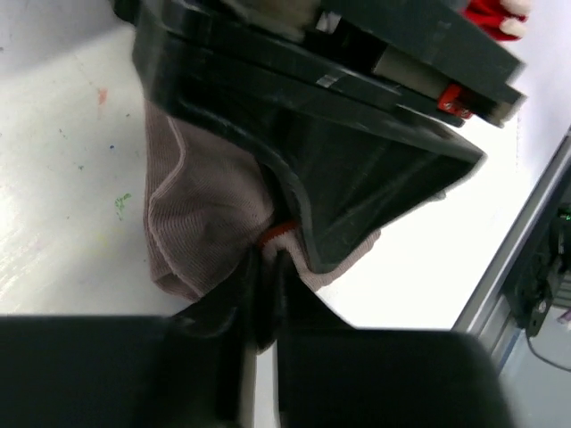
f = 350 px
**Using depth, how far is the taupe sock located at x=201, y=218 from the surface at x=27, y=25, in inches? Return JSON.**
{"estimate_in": 3.4}

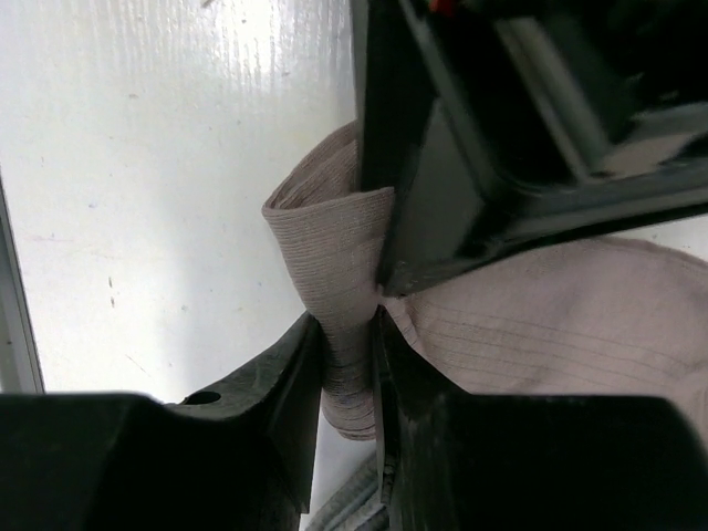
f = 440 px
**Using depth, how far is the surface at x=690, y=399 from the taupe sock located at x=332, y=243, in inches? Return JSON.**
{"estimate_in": 6.1}

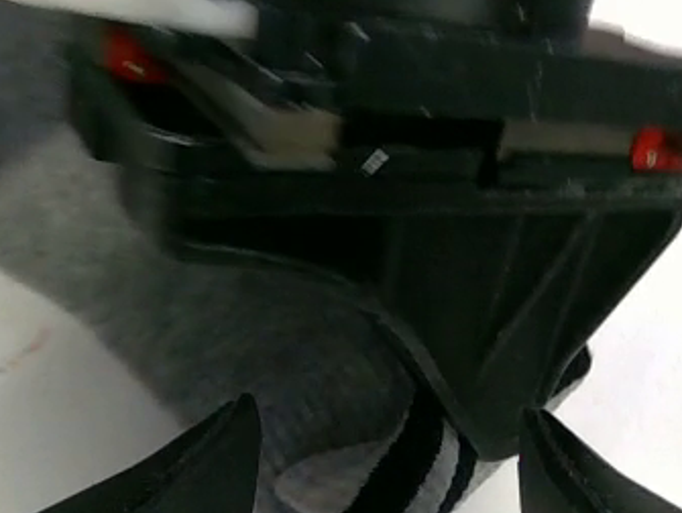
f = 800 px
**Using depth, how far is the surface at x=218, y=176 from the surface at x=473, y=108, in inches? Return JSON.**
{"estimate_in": 1.3}

